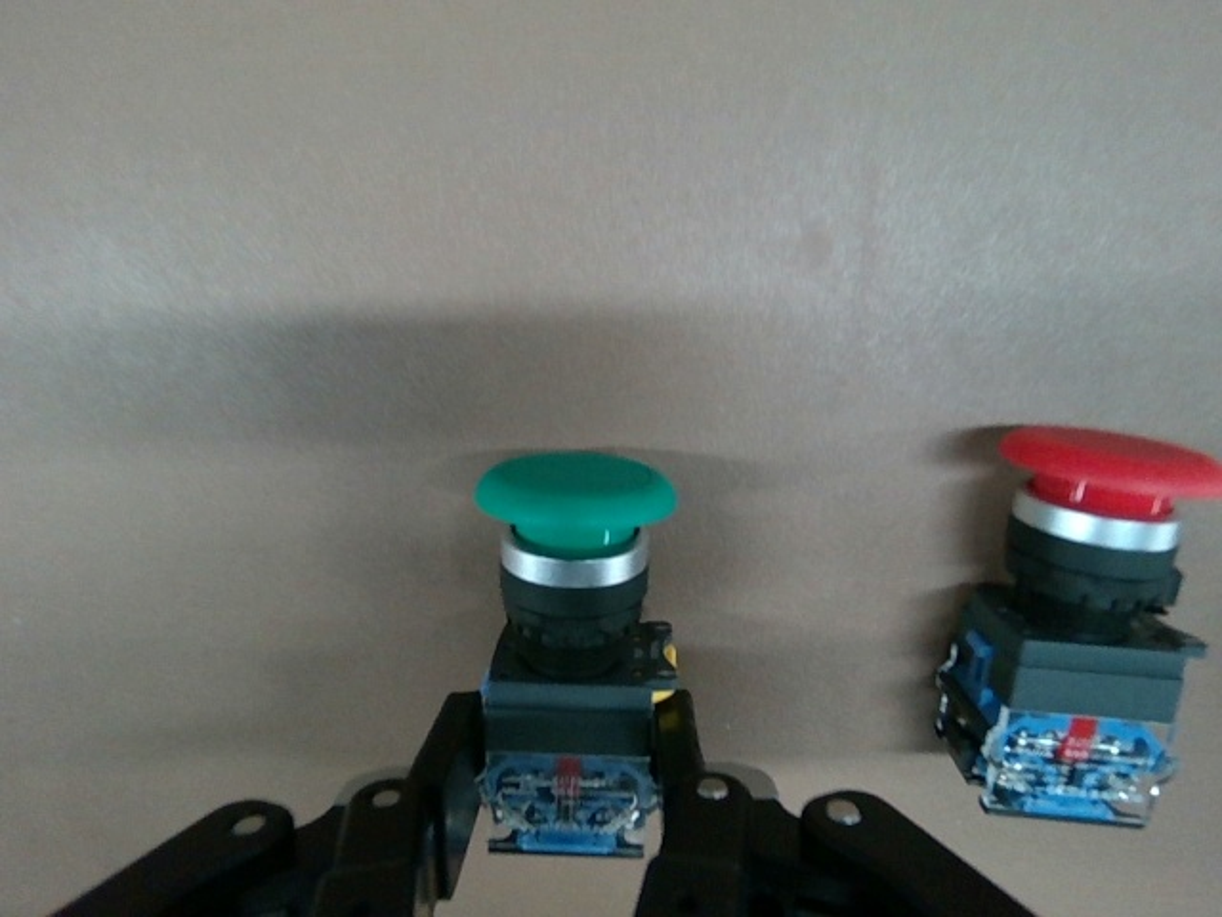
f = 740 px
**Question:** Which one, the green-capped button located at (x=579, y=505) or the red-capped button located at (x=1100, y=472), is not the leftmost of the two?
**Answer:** The red-capped button

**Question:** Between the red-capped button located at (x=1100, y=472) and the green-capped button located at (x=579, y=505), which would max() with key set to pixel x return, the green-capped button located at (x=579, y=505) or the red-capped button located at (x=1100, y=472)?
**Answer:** The red-capped button

